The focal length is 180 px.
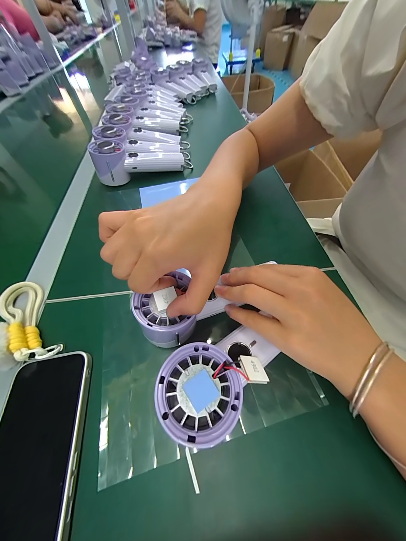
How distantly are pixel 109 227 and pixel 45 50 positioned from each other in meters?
1.58

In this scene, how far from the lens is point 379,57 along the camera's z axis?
15.1cm

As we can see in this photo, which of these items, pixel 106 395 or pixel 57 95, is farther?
pixel 57 95

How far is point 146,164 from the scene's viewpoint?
1.197 ft

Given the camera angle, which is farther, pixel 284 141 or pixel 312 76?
pixel 284 141

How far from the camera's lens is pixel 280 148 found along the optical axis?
0.27 meters

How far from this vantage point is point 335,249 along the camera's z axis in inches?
13.18

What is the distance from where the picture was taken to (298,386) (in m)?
0.19

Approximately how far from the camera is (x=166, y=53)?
4.865ft

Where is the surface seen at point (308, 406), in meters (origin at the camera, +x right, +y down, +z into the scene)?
(0.103, 0.133, 0.178)

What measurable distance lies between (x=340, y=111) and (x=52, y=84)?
4.871 ft

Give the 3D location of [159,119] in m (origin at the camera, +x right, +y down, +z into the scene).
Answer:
(-0.117, -0.404, 0.486)

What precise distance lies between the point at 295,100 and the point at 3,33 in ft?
4.61

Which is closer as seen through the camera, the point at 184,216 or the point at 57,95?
the point at 184,216

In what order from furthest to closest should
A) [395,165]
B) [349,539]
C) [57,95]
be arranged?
[57,95], [395,165], [349,539]

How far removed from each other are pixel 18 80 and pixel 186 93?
75.3 cm

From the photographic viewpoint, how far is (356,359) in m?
0.14

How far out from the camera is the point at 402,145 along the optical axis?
174 millimetres

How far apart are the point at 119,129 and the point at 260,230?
0.37 m

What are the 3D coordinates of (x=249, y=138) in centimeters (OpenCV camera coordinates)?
(7.0, -20.0, 27.5)

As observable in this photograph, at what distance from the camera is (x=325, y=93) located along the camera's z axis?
18.7cm

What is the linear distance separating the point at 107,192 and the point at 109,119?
18.3cm

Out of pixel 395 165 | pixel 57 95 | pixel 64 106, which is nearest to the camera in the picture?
pixel 395 165
